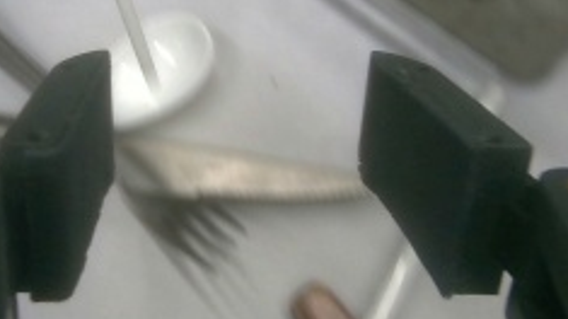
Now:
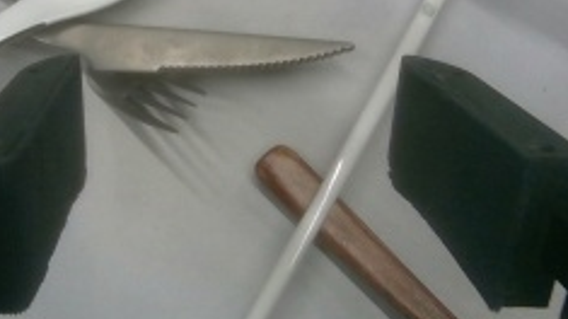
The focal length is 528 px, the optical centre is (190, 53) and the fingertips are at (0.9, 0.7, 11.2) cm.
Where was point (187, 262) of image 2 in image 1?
out of view
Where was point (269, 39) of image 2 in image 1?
[306, 168]
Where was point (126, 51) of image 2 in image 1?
[164, 171]
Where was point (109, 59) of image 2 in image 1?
[146, 178]
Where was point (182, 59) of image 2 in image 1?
[219, 182]
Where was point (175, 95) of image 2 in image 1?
[213, 225]
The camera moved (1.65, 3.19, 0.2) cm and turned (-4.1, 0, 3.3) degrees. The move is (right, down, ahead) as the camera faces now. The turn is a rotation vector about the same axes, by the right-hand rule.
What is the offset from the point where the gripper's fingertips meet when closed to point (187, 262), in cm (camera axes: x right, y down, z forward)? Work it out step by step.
Same point in image 1: out of view, so can't triangulate
Depth by eye ~ 17.8 cm
Right of the camera = (x - centre x) * depth / focal length = (187 - 190) * 17.8 / 528 = -0.1 cm
Down from the camera = (y - centre y) * depth / focal length = (262 - 53) * 17.8 / 528 = 7.0 cm
Offset = (right, down, depth) - fingertips = (-0.1, 7.0, 17.8) - (0.9, 0.7, 11.2) = (-1.0, 6.3, 6.6) cm
Between the fingers? no
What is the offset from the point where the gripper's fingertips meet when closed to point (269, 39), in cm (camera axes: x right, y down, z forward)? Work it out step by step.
Same point in image 1: (306, 168)
Lens distortion: small
Corrected for the turn = (306, 168) rotated by (4.1, 0, -3.3) degrees = (310, 122)
Disparity in y = 122 - 39 = 83 px
Pixels from centre = 122 - 53 = 69 px
Depth = (focal length * move down - pixels from centre * move ahead) / disparity = (528 * 3.19 - 69 * 0.2) / 83 = (1684.32 - 13.8) / 83 = 1670.52 / 83 = 20.1 cm
Right of the camera = (x - centre x) * depth / focal length = (269 - 190) * 20.1 / 528 = 3.0 cm
Down from the camera = (y - centre y) * depth / focal length = (39 - 53) * 20.1 / 528 = -0.5 cm
Offset = (right, down, depth) - fingertips = (3.0, -0.5, 20.1) - (0.9, 0.7, 11.2) = (2.1, -1.2, 8.9) cm
Between the fingers? no
